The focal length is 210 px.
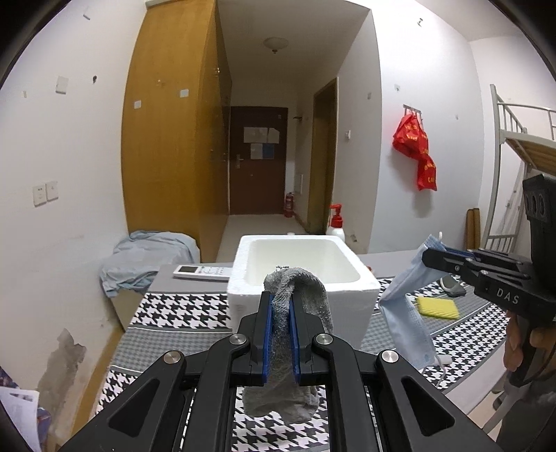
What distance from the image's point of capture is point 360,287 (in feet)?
0.74

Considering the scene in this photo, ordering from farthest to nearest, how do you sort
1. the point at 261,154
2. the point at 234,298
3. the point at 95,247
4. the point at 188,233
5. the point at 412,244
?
the point at 261,154 → the point at 412,244 → the point at 188,233 → the point at 95,247 → the point at 234,298

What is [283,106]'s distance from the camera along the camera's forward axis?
338.1 cm

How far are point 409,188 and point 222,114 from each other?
2426 mm

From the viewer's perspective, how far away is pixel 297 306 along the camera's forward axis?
0.10 metres

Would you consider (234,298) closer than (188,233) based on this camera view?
Yes

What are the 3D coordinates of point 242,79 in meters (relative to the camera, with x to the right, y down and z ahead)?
(-0.684, -2.970, 3.028)

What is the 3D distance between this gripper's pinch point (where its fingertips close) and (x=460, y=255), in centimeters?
16.5

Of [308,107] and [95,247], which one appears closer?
[95,247]

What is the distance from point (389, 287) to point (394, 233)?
1.60 metres

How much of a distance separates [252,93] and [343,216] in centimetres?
296.3

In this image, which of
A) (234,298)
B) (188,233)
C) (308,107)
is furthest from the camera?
(308,107)

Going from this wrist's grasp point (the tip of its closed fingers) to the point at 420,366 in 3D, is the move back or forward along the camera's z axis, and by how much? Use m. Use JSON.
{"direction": "forward", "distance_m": 0.024}

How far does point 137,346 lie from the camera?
292 mm

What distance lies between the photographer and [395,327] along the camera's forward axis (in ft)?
0.62

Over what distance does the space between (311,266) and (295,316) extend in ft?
0.96

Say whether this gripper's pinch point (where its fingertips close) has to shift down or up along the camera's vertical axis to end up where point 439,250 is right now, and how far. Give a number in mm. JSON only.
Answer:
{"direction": "up", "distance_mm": 27}

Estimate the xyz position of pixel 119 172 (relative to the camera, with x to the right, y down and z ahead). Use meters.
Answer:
(-1.138, -0.494, 1.148)

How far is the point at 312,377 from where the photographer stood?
0.07 metres

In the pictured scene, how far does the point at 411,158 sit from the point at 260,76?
3101 millimetres

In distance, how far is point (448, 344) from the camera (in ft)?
0.97

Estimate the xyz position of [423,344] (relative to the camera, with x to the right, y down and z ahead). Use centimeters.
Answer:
(15.0, 10.6, 16.7)

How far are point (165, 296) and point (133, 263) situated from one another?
0.83 metres

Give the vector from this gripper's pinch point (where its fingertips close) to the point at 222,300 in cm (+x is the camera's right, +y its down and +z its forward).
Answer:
(-12.6, 9.6, 32.2)

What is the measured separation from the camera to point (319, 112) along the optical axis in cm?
250.2

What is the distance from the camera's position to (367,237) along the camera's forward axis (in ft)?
5.23

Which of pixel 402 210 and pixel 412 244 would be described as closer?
pixel 402 210
